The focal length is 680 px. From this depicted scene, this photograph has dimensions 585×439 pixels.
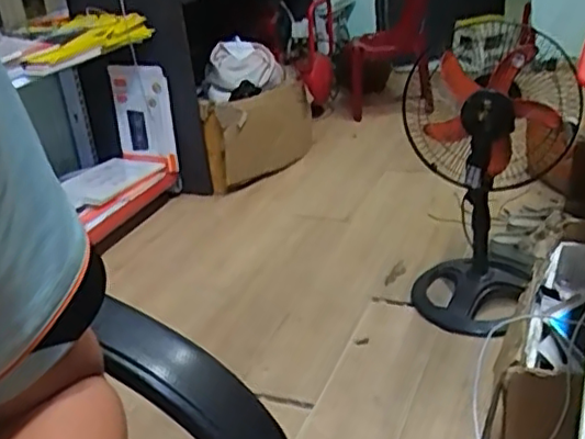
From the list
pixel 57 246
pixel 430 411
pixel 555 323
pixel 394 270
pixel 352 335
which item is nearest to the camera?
pixel 57 246

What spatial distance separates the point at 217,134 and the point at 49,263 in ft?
6.494

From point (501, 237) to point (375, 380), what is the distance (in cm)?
60.0

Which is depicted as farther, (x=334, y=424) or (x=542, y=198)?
(x=542, y=198)

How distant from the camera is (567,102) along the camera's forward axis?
1.343 metres

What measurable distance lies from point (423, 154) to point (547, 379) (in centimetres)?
59.4

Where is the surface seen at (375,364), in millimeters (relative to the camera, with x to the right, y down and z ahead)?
(174, 303, 1414)

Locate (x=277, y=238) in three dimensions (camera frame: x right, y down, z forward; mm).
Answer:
(-44, 56, 1981)

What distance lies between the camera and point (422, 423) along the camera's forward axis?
1265 millimetres

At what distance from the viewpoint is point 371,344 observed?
1.475m

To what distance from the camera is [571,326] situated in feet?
3.329

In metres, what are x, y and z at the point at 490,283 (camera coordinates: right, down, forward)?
(0.456, 0.148, 1.556)

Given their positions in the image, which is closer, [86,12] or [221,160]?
[86,12]

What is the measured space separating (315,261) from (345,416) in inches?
20.93

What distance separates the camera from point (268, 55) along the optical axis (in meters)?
2.545

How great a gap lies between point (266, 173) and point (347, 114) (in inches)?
28.71

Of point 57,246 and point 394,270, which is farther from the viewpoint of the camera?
point 394,270

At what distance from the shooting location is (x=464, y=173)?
57.42 inches

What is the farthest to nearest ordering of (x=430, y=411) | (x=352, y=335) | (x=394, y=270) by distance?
(x=394, y=270), (x=352, y=335), (x=430, y=411)

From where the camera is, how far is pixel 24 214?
1.004 feet

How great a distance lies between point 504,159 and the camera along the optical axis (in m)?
1.305

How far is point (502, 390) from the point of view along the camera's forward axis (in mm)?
979

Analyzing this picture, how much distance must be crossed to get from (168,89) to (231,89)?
297mm
